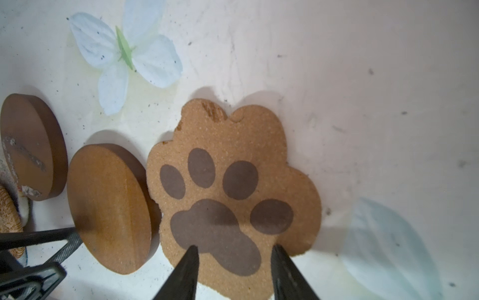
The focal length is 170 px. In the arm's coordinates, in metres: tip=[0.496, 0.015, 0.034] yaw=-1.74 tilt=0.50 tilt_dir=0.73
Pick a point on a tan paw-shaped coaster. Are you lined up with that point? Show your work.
Tan paw-shaped coaster: at (233, 194)
Going straight down, the gripper lands at: (240, 241)
Gap right in the picture: about -0.005 m
Gap up in the picture: about 0.029 m
Picture right, in the arm's axes = (cos(yaw), sin(yaw)) = (cos(-1.74), sin(-1.74)) = (-0.168, -0.986)
Picture up, in the arm's axes = (-sin(yaw), cos(yaw)) = (0.986, -0.168)
Move = gap right * picture right + gap up * picture up = -0.005 * (-0.168, -0.986) + 0.029 * (0.986, -0.168) = (0.029, 0.000) m
New position = tip + move = (0.496, 0.015) + (0.029, 0.000) = (0.525, 0.015) m
Distance to move = sqrt(0.029^2 + 0.000^2) = 0.029 m
Lined up (within 0.02 m)? 0.029 >= 0.02, so no
